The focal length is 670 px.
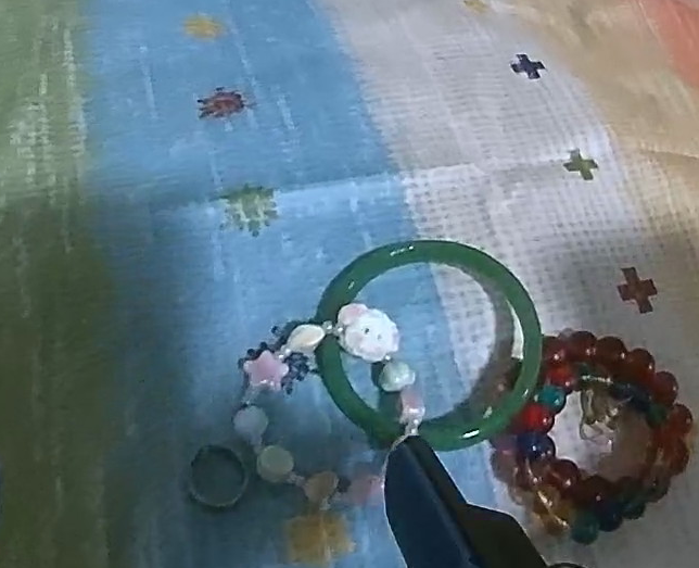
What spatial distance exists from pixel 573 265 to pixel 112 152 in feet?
0.605

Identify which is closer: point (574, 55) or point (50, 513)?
point (50, 513)

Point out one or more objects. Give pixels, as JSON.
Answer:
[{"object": "small dark ring", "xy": [218, 475]}, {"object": "pastel charm bracelet", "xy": [327, 402]}, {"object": "green bangle", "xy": [430, 342]}]

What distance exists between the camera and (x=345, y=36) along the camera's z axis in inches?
11.69

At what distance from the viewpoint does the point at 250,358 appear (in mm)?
212

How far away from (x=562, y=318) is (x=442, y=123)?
95 mm

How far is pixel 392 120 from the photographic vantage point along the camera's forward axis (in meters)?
0.272

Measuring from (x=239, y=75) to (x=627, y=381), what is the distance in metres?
0.199

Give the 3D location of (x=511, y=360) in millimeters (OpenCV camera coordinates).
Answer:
(57, 26, 226)

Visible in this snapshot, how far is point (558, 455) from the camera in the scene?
0.211 meters

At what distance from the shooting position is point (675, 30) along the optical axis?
0.355 meters

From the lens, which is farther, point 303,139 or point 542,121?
point 542,121

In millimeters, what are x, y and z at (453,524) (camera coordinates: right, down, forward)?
(16, 35, 94)

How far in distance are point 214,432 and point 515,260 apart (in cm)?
12.6

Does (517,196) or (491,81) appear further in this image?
(491,81)

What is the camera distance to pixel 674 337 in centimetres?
24.2

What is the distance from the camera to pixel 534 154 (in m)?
0.273

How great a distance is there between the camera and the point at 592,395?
0.224 m
